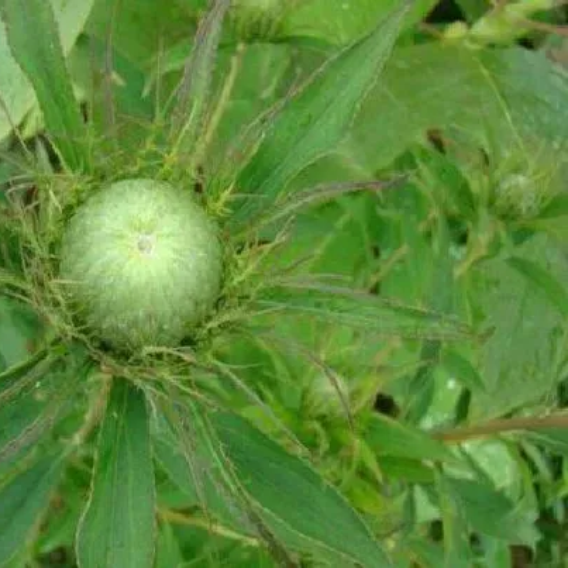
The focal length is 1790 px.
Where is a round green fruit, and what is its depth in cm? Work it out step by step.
Position in the image: (141, 264)
Opposite edges: (128, 181), (154, 344)
Apparent size = sqrt((154 - 128)^2 + (344 - 181)^2) = 165 px
Actual size: about 2.4 cm
Depth = focal length * actual size / apparent size = 1790 * 2.4 / 165 = 26.0 cm
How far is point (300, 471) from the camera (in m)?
0.27
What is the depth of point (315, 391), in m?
0.32
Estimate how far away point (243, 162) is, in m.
0.27
